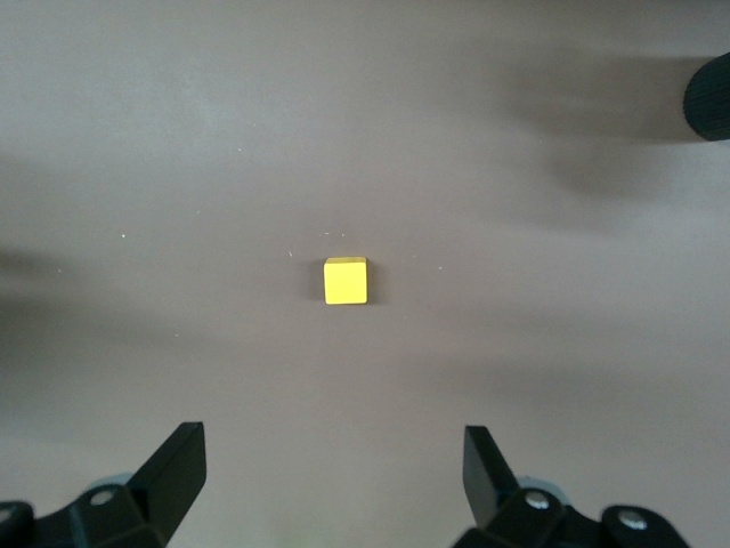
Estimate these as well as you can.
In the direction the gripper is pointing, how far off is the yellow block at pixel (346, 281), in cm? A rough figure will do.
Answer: 36
